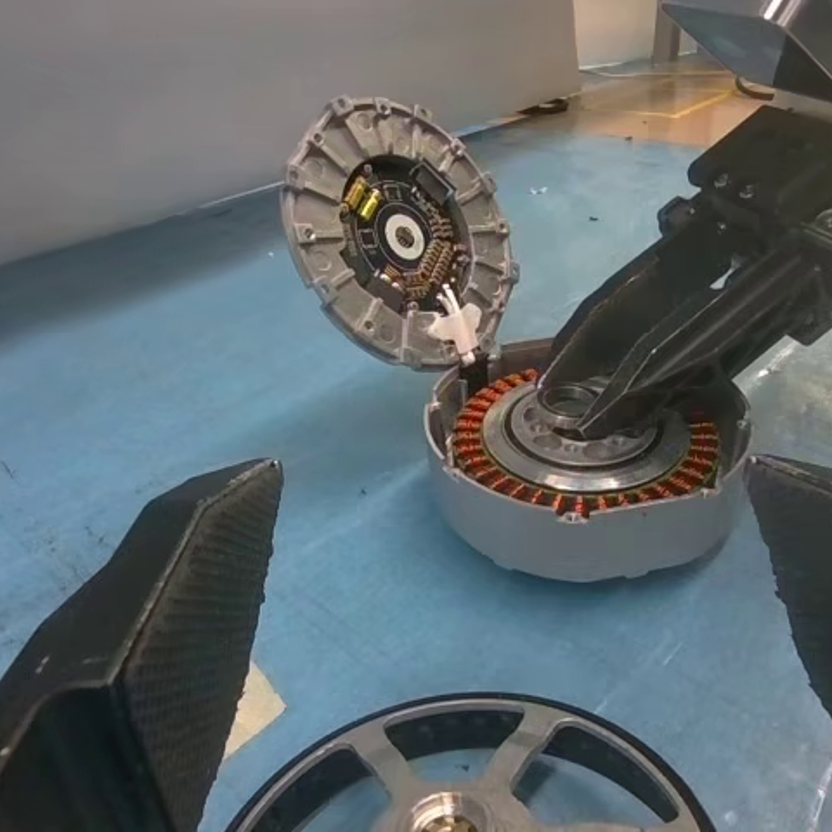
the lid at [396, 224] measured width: 9.0 cm
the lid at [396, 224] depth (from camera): 22.8 cm
